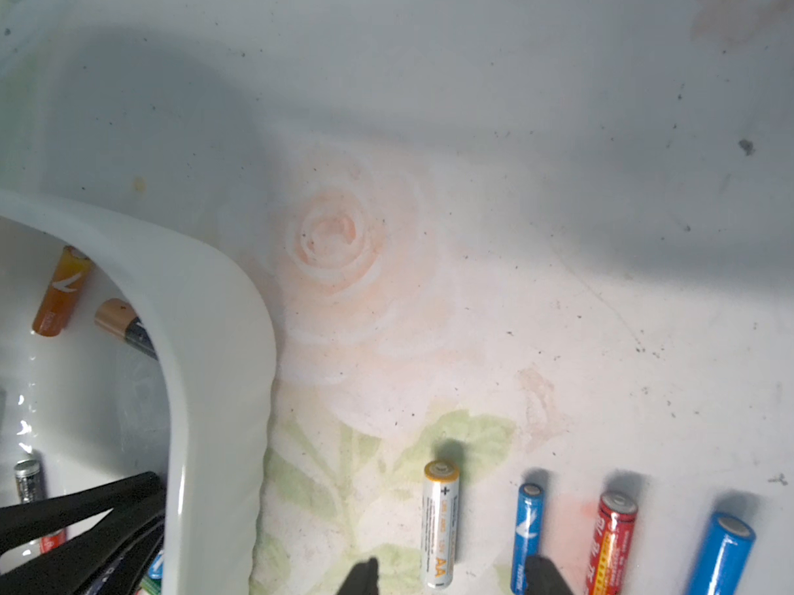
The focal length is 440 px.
| fingertips → the red battery near x=615, y=520 (mm) | 94 |
| range to the blue battery near x=729, y=537 from gripper tips (mm) | 117 |
| end effector to the white battery near x=441, y=490 axial (mm) | 64 |
